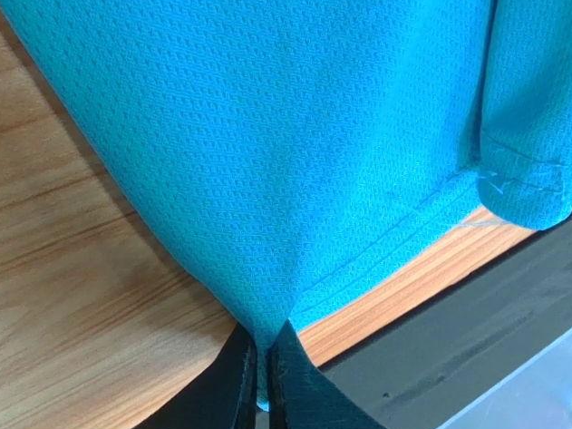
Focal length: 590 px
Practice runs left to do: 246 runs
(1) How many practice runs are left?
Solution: There are 246 practice runs left.
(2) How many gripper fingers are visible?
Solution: There are two gripper fingers visible.
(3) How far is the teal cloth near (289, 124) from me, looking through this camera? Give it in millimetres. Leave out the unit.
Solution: 114
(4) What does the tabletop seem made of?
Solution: Wood
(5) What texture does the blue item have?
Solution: Mesh-like, with tiny holes
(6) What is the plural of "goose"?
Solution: Geese
